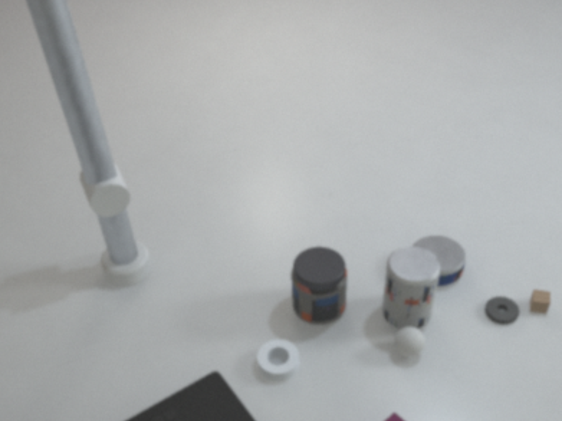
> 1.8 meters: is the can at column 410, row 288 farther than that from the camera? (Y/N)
N
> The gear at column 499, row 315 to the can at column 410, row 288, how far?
0.168 meters
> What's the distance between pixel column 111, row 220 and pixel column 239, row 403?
0.333 meters
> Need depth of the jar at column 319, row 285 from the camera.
1.025 meters
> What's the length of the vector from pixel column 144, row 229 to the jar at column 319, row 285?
0.379 meters
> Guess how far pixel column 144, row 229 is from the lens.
1.256 meters
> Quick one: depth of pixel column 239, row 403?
0.981 meters
